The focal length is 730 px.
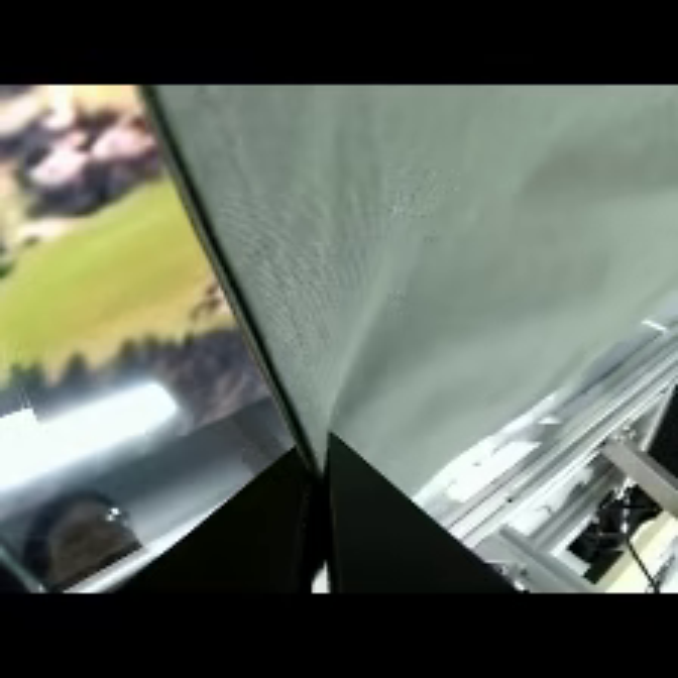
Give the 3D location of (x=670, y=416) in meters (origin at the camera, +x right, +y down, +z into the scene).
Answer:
(0.334, 0.061, 0.686)

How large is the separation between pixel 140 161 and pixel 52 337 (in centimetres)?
4.7

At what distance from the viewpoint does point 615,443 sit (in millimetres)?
578

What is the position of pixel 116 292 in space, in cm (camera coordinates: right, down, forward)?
(-4.9, -1.5, 17.9)

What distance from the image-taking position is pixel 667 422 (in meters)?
0.688

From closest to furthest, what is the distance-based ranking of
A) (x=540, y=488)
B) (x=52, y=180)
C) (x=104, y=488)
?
(x=52, y=180) → (x=104, y=488) → (x=540, y=488)

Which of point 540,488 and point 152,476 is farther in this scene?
point 540,488

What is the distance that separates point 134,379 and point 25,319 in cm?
4.1

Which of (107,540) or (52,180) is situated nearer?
(52,180)

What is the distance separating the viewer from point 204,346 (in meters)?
0.213

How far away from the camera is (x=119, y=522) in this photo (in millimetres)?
227

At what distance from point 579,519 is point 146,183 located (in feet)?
1.958

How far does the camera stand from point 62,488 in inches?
7.96

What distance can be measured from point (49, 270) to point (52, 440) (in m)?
0.051

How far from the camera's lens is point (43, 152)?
14.8cm

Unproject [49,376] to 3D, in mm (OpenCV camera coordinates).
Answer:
(-65, 6, 179)

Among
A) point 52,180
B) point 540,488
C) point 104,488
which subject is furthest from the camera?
point 540,488

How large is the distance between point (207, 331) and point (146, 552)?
0.085 meters

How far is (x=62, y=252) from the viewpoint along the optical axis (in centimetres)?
16.2

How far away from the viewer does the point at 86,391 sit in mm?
189

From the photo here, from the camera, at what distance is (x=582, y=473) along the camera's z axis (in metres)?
0.613

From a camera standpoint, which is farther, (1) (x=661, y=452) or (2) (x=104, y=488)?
(1) (x=661, y=452)

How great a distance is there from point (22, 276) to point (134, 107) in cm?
4.4
